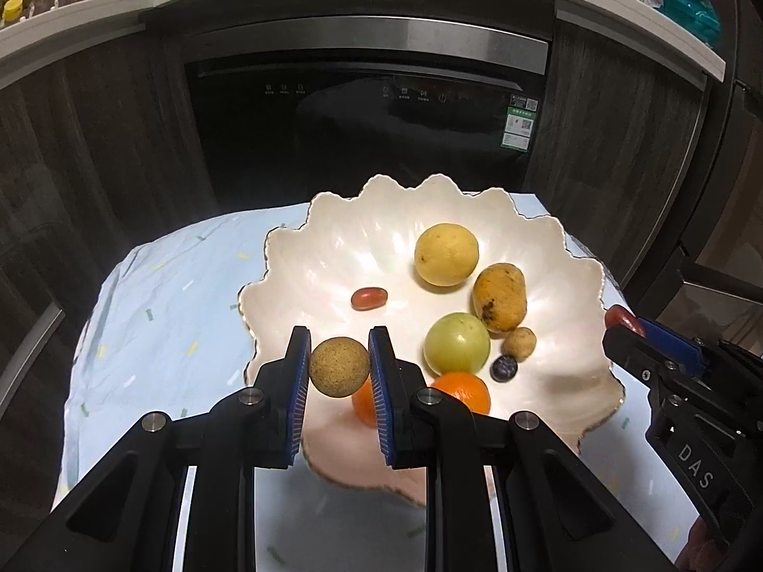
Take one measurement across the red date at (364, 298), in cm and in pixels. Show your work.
Physical size ≈ 3.0 cm
Edges: (351, 298), (387, 298)
Size in pixels = 387 − 351 = 36 px
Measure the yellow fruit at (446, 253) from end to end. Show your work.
Physical size ≈ 5.2 cm
Edges: (446, 223), (446, 286)
Size in pixels = 286 − 223 = 63 px
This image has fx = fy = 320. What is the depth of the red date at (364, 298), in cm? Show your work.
Depth = focal length × physical size ÷ size in pixels = 320 × 3.0 ÷ 36 = 26.7 cm
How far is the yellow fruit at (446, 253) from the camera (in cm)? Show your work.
Depth = focal length × physical size ÷ size in pixels = 320 × 5.2 ÷ 63 = 26.4 cm
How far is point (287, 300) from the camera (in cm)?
23.6
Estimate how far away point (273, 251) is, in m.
0.24
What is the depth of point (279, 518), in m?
0.15
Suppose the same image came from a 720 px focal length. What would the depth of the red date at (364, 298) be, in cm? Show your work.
Depth = focal length × physical size ÷ size in pixels = 720 × 3.0 ÷ 36 = 60.0 cm
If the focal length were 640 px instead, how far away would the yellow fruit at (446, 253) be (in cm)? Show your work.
Depth = focal length × physical size ÷ size in pixels = 640 × 5.2 ÷ 63 = 52.8 cm
